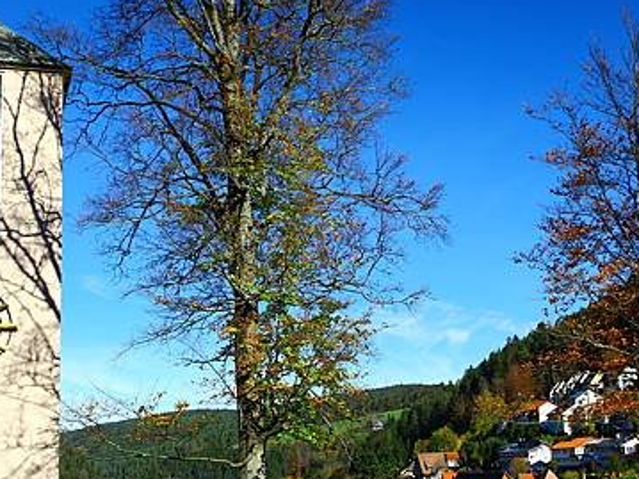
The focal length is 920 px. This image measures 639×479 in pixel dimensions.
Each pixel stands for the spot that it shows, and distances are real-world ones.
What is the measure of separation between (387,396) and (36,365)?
5.34m

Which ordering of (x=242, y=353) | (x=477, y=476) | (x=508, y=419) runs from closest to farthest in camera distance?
(x=242, y=353) → (x=508, y=419) → (x=477, y=476)

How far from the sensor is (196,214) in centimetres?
1303

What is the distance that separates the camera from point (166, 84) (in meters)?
14.4

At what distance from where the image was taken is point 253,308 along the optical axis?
12.9 meters

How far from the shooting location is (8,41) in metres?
14.5

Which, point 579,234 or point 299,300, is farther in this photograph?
point 579,234

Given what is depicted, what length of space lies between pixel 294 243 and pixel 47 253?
3894mm

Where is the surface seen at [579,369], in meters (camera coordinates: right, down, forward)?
(4.64, 2.32, 16.37)

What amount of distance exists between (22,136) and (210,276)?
3.85 meters

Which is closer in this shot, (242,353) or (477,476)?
(242,353)

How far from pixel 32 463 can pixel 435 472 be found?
63.6 metres

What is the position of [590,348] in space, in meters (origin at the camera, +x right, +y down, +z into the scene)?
(4.88, 1.96, 16.53)

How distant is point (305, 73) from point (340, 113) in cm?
86

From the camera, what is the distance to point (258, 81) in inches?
561

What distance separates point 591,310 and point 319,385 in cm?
640

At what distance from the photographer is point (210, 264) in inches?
499

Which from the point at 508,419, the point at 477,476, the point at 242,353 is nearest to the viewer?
the point at 242,353

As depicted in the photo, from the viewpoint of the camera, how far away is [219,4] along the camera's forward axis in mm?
14423

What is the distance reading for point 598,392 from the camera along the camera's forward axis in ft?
52.4

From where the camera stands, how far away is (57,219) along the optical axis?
14134mm

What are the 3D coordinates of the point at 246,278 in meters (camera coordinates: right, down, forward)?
(-1.00, 0.54, 12.70)

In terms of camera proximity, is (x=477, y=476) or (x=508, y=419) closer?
(x=508, y=419)
